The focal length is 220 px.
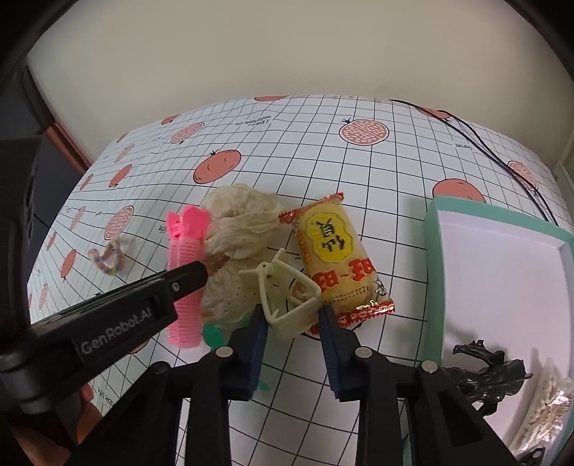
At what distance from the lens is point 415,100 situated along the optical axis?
285 mm

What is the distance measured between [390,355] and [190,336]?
0.468 ft

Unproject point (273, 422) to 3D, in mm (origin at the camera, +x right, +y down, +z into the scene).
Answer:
(-12, 117, 118)

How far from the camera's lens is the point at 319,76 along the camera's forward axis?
1.045 ft

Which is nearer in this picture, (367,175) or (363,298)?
(363,298)

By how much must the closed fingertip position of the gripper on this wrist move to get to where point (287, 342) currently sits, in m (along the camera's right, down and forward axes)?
(-0.004, 0.026, 0.016)

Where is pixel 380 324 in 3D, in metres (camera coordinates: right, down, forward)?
(0.062, 0.050, 0.138)

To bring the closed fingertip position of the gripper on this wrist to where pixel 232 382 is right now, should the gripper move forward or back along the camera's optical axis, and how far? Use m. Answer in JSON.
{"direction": "back", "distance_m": 0.064}

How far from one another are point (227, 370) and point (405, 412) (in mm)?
122

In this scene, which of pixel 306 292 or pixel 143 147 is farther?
pixel 143 147

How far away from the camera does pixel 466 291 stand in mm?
129

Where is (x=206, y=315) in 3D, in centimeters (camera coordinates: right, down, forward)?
(-5.8, 4.3, 14.0)

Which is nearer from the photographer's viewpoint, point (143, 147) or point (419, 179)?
point (419, 179)

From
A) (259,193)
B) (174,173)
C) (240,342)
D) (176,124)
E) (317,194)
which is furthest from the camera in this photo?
(176,124)

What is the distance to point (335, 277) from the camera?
0.134 metres

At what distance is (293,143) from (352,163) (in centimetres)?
8.2

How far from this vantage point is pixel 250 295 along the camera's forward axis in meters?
0.145

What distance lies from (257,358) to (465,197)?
0.236 m

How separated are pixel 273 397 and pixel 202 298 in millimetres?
85

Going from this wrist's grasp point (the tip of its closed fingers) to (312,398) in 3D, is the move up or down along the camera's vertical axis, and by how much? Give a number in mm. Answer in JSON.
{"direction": "down", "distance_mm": 60}

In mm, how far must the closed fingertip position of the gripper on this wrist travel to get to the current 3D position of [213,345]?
59

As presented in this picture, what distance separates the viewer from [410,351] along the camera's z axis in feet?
0.408

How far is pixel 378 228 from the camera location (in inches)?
6.85

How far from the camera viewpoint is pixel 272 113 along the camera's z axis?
0.302 metres

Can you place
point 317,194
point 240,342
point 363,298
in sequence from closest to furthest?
1. point 240,342
2. point 363,298
3. point 317,194

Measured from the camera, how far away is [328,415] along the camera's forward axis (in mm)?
115

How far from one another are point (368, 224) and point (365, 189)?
4.1 centimetres
